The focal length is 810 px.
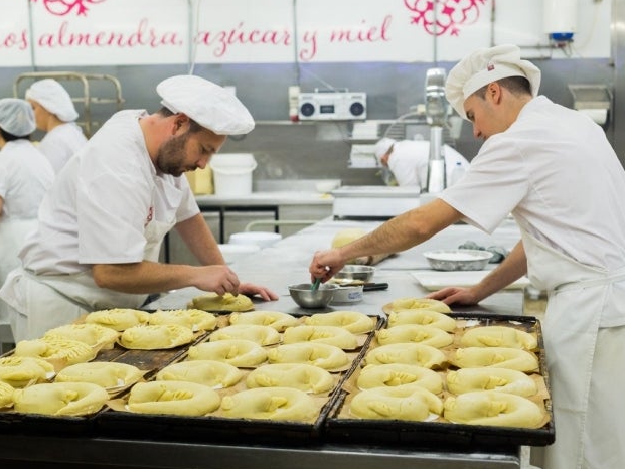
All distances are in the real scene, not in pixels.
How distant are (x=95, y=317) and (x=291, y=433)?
1027mm

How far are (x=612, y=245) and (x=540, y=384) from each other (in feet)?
2.05

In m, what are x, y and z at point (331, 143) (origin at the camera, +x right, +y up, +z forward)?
(0.17, 0.81, 7.23)

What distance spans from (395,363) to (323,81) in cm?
553

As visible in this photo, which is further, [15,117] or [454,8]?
[454,8]

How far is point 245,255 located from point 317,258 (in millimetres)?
1758

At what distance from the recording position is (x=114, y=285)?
8.26 feet

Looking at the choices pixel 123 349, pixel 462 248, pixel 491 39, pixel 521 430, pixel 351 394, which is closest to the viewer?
pixel 521 430

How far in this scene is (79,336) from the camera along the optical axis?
2.10 metres

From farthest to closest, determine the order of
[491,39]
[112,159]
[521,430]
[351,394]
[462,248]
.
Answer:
1. [491,39]
2. [462,248]
3. [112,159]
4. [351,394]
5. [521,430]

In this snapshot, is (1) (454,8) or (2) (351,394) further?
(1) (454,8)

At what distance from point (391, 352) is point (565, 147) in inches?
29.5

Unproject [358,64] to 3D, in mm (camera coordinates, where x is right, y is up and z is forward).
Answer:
(402, 1472, 7064)

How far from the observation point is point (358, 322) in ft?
7.26

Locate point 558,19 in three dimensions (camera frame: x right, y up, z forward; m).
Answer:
(1.99, 1.74, 6.60)

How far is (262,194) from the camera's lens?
6938 millimetres

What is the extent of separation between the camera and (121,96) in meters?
7.23

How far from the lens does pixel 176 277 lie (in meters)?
2.54

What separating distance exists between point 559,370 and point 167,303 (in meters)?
1.25

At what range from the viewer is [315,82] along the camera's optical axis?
713 centimetres

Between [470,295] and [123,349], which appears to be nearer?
[123,349]

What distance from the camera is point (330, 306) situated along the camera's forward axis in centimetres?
263

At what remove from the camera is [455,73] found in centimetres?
239
